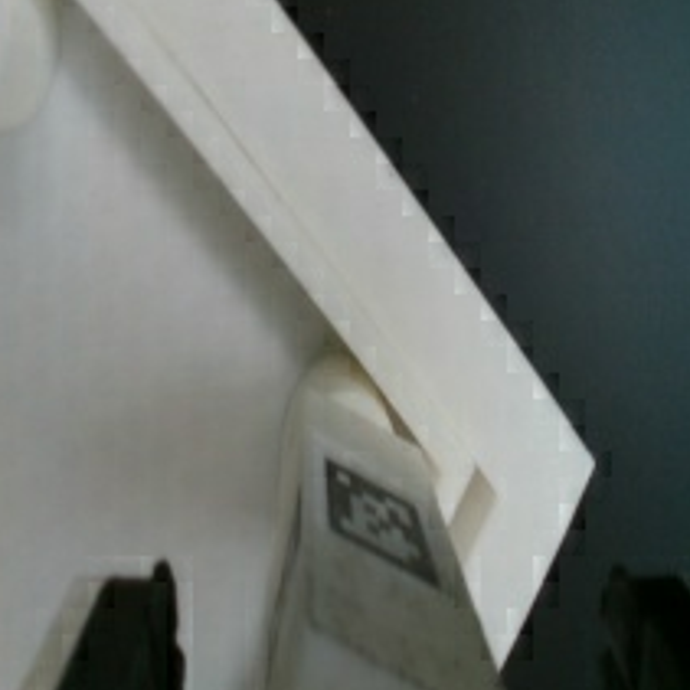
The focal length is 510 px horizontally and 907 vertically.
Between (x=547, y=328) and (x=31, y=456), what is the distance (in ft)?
0.511

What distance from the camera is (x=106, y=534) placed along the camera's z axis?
6.08 inches

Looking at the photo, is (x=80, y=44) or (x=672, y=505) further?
(x=672, y=505)

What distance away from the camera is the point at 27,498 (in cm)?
15.2

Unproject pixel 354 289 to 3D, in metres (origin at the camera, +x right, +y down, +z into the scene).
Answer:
(0.002, -0.008, 0.127)

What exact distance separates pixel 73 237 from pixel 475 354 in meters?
0.110

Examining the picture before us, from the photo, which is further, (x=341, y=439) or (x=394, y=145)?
(x=394, y=145)

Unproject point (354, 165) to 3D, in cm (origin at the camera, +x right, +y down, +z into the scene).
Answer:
(0.2, -2.4, 12.3)

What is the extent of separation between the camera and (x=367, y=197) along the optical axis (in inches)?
4.88

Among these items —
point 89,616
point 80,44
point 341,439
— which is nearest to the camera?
point 89,616

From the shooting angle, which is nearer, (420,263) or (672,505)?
(420,263)

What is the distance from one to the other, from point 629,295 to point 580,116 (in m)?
0.037

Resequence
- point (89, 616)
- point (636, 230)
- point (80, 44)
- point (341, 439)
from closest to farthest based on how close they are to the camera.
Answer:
1. point (89, 616)
2. point (341, 439)
3. point (80, 44)
4. point (636, 230)

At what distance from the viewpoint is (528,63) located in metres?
0.152

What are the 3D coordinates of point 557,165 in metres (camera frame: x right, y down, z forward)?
(0.065, -0.031, 0.157)

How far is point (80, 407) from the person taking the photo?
15.0cm

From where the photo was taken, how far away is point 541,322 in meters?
0.162

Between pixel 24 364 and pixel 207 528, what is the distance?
0.057m

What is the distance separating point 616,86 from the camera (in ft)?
0.510

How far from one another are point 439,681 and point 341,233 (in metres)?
0.070

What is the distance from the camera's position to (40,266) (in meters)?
0.144

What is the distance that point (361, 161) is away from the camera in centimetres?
12.3
